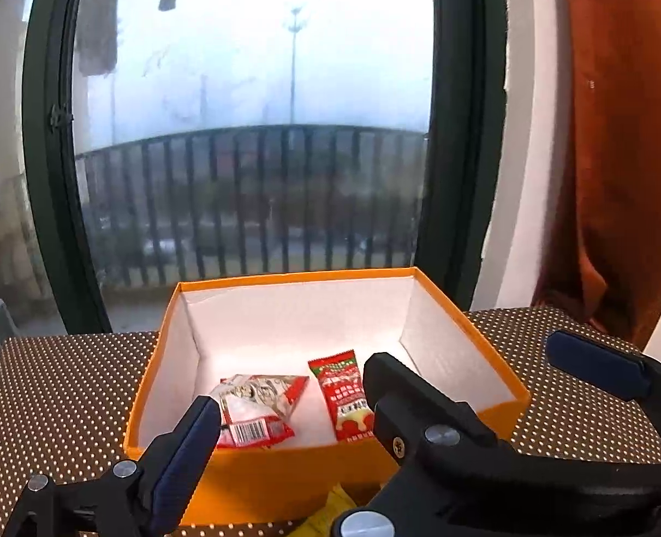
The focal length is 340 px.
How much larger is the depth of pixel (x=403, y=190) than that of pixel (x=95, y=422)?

14.4 in

